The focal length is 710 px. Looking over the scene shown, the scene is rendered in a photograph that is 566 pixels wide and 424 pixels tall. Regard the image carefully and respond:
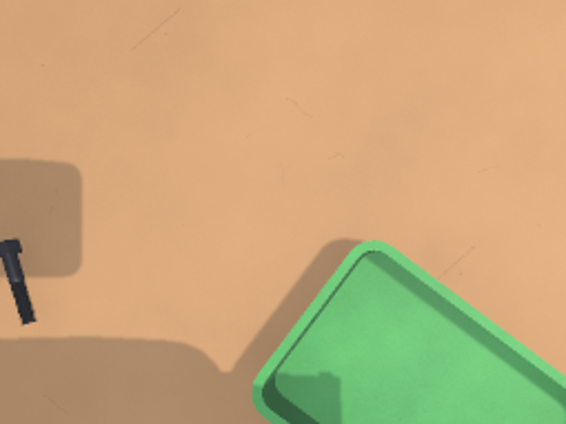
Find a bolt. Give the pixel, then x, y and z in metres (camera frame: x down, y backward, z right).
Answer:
(16, 276), at (0.026, -0.305, -0.102)

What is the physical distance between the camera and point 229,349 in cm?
29.6

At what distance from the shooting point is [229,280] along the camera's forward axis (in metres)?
0.30

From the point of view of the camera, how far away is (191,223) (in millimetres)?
302

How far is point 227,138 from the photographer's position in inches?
11.89

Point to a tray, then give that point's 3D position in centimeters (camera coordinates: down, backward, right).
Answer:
(438,414), at (8.1, -27.7, 6.2)

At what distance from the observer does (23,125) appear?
31.6cm

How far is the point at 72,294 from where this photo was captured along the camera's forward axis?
0.31 metres

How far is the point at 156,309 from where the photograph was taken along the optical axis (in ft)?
0.99

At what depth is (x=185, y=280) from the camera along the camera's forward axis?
0.30 meters
